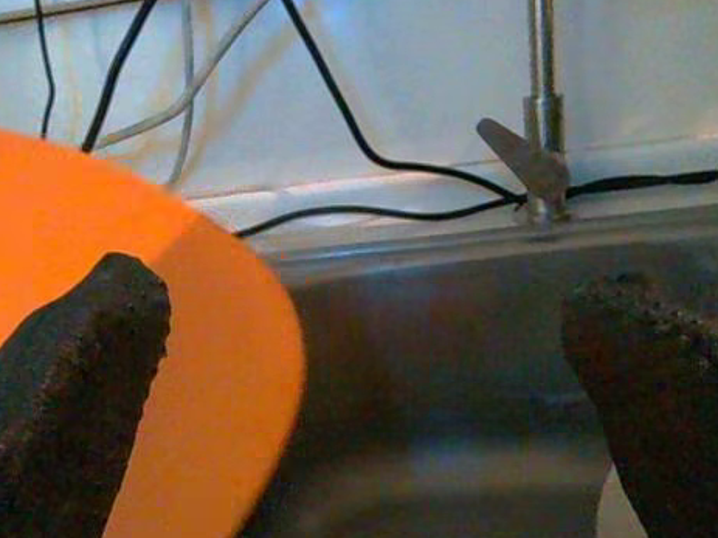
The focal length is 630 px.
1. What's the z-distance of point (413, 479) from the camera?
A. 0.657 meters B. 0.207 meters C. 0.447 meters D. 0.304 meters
C.
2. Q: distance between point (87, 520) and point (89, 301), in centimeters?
2.6 centimeters
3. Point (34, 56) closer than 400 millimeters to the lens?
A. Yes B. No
B.
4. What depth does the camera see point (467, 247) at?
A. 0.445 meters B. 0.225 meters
A.
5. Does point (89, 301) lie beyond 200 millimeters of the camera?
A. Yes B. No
B.
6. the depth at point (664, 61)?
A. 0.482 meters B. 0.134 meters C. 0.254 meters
A.
